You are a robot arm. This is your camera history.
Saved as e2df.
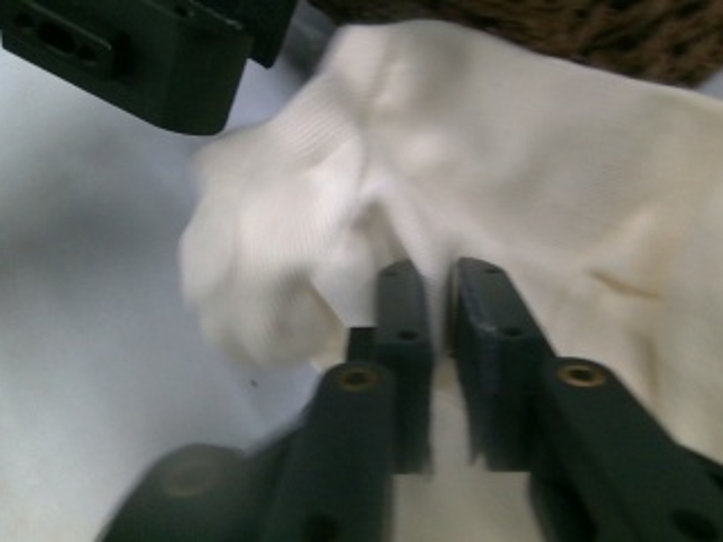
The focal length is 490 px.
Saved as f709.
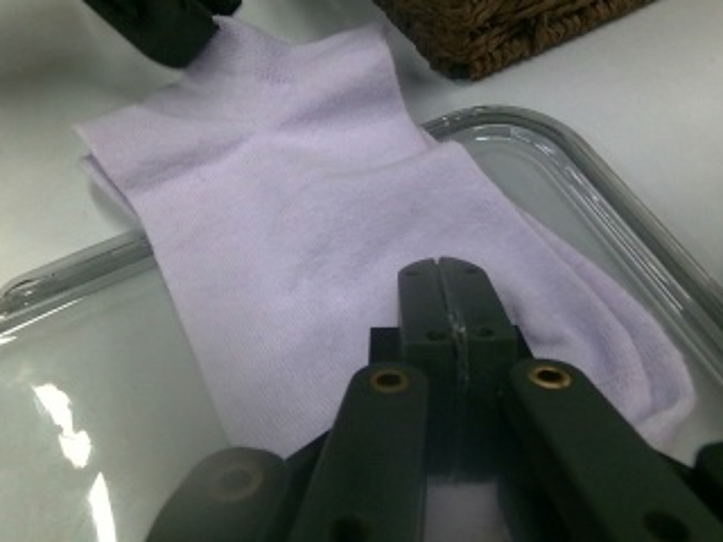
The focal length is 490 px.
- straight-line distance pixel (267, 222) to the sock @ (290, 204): 0.3 in
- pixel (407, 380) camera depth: 2.7 in
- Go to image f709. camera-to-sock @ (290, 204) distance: 5.2 in
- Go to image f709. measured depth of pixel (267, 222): 5.1 in
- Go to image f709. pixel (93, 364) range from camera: 5.2 in
